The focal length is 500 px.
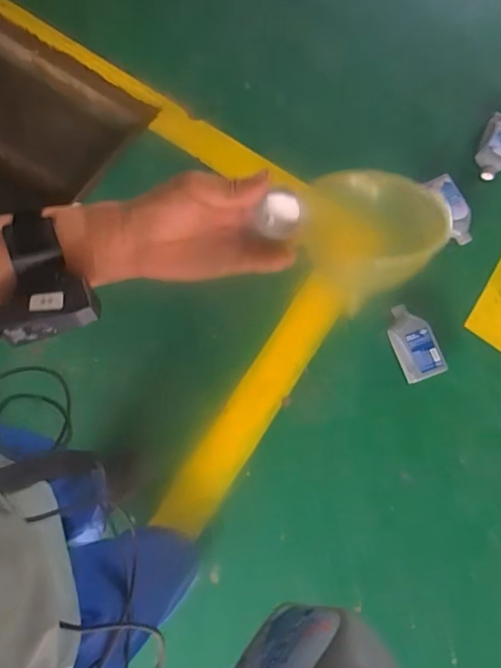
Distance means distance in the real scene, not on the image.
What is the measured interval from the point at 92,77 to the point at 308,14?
775 millimetres

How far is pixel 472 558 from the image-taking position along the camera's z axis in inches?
53.18

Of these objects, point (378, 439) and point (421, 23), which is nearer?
point (378, 439)

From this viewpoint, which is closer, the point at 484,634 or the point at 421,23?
the point at 484,634

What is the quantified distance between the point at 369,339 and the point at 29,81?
1.545 metres

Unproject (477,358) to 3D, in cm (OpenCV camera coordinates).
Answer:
(64.3, 6.9, 140.8)

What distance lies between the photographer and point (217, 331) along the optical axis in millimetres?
1427

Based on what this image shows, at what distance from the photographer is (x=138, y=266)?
1.300 feet

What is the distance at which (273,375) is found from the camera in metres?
1.364

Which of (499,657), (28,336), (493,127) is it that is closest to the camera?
(28,336)

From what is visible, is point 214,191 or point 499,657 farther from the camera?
point 499,657

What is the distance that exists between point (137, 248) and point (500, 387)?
50.51 inches

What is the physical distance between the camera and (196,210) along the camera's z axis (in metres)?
0.375

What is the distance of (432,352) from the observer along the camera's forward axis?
1364mm

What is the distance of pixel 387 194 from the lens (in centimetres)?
42.8

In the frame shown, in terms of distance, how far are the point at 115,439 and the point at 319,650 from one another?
1091mm

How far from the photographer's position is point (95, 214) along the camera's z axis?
381 millimetres

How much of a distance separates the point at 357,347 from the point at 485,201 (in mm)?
622

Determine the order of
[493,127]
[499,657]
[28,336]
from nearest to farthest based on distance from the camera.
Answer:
1. [28,336]
2. [499,657]
3. [493,127]

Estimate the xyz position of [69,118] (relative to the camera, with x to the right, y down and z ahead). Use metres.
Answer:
(-0.706, -0.837, 1.896)

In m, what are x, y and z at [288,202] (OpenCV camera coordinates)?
(0.029, -0.100, 0.373)

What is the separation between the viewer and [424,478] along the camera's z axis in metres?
1.386

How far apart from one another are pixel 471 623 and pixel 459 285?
0.909 m
